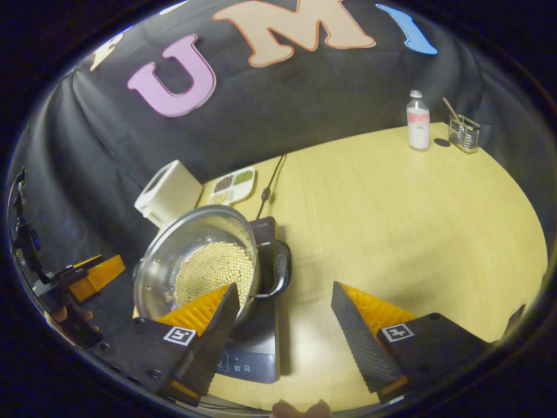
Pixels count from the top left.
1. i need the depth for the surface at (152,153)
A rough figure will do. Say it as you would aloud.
fifty centimetres
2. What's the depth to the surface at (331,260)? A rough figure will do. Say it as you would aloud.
thirty centimetres
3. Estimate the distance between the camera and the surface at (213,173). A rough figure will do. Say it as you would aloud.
sixty-two centimetres
